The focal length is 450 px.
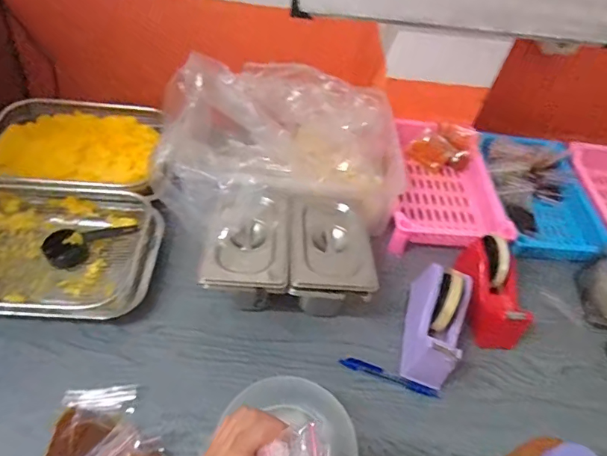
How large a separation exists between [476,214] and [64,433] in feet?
2.30

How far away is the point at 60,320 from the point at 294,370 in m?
0.32

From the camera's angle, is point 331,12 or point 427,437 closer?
point 427,437

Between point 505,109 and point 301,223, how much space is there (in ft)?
2.67

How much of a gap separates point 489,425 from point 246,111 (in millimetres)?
552

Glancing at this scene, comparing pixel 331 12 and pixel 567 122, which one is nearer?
pixel 331 12

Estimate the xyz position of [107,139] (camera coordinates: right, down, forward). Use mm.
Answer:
(-345, -155, 798)

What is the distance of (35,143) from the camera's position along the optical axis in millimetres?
793

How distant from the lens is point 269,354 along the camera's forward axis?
0.62 metres

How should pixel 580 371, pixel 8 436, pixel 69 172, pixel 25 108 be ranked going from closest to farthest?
pixel 8 436
pixel 580 371
pixel 69 172
pixel 25 108

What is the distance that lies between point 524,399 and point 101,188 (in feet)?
2.28

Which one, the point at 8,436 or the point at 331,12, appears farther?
the point at 331,12

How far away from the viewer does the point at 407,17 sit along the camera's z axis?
2.449ft

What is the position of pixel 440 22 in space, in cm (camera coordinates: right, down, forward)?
(22.6, -34.0, 75.3)

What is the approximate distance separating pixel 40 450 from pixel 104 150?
0.47m

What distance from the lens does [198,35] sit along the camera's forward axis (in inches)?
54.00

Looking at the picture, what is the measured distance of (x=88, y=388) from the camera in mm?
568

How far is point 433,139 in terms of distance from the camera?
35.70 inches

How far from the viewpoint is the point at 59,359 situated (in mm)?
579

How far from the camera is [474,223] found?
0.80m

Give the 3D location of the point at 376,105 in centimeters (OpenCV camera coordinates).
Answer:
(12.0, -20.1, 74.2)

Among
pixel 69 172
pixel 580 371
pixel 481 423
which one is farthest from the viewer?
pixel 69 172

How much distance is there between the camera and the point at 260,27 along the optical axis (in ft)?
4.71
